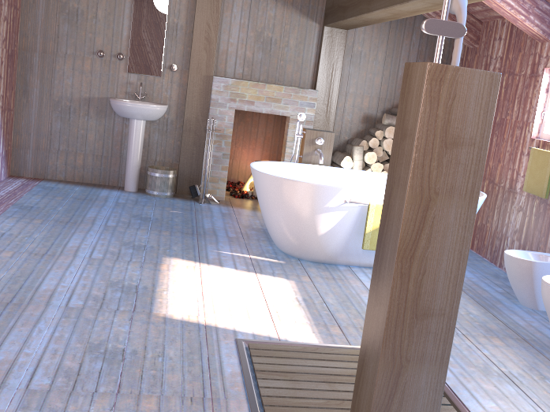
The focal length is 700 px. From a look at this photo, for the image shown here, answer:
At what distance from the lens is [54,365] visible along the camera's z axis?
3115 millimetres

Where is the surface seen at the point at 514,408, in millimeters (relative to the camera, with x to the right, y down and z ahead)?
(1124, 950, 3229)

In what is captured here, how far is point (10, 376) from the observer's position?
2.96m

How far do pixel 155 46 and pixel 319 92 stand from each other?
1790mm

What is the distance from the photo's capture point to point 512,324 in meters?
4.51

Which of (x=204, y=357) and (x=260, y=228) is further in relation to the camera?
(x=260, y=228)

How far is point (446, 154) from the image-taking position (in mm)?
2302

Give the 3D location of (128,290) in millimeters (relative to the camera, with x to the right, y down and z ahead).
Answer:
(-877, 506, 4236)

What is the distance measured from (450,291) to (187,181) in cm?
546

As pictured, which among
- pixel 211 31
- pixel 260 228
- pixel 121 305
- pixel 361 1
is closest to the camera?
pixel 121 305

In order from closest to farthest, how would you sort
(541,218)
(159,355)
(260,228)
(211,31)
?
1. (159,355)
2. (541,218)
3. (260,228)
4. (211,31)

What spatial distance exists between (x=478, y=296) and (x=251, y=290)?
1730 millimetres

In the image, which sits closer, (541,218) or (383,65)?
(541,218)

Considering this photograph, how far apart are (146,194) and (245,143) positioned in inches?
75.9

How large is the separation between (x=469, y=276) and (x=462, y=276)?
3367mm

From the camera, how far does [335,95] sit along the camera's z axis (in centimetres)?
763

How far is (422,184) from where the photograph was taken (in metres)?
2.31

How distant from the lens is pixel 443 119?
2.28 metres

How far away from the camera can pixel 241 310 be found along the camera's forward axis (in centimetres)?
412

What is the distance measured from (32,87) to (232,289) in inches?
157

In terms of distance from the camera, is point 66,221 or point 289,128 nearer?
point 66,221

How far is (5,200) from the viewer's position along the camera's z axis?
625 cm

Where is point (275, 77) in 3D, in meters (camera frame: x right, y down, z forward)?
(0.01, -1.40, 7.60)
